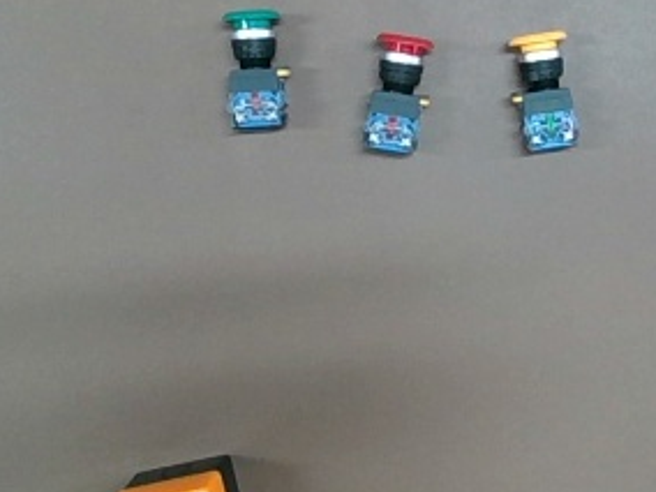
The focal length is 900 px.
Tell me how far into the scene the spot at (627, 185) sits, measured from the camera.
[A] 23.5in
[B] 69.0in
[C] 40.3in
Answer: [A]
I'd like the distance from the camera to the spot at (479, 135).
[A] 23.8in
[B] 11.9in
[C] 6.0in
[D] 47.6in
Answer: [A]
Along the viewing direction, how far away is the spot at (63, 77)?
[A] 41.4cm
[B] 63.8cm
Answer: [B]
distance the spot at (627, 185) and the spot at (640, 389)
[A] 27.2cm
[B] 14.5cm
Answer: [B]
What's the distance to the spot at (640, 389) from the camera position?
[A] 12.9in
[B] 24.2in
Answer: [B]
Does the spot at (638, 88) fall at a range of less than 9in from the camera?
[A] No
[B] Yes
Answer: [A]
